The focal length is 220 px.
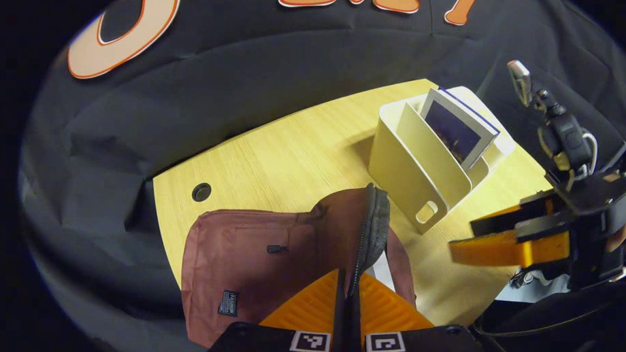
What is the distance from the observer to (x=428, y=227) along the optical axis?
0.388 meters

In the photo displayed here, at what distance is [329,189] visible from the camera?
0.508m

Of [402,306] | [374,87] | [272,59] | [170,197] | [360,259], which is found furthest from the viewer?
[374,87]

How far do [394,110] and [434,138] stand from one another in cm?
10.9

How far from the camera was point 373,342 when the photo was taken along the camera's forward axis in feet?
0.180

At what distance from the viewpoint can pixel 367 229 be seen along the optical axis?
0.142 metres

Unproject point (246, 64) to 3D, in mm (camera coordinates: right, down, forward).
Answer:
(-151, -272, 400)

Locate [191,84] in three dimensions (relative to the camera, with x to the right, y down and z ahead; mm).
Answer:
(-263, -220, 371)

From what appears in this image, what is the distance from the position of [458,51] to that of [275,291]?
114.3cm

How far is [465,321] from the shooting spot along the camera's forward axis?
27.8cm

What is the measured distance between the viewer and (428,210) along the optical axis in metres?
0.419

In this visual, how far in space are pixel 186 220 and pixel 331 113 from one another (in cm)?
55.9

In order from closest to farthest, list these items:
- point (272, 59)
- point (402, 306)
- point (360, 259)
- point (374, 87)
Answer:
point (402, 306), point (360, 259), point (272, 59), point (374, 87)

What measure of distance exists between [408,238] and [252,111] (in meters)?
0.530

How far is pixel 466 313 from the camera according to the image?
291 millimetres

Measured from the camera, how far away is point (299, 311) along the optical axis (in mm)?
86

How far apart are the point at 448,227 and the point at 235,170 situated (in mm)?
563

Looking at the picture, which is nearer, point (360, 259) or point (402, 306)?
point (402, 306)

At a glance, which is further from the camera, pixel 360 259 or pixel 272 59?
pixel 272 59

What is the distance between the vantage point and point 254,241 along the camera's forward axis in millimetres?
373

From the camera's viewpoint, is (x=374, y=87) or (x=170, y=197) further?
(x=374, y=87)

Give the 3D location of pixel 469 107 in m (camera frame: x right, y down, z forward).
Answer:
(0.286, -0.156, 0.313)

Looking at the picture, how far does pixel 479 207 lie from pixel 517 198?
0.189 m
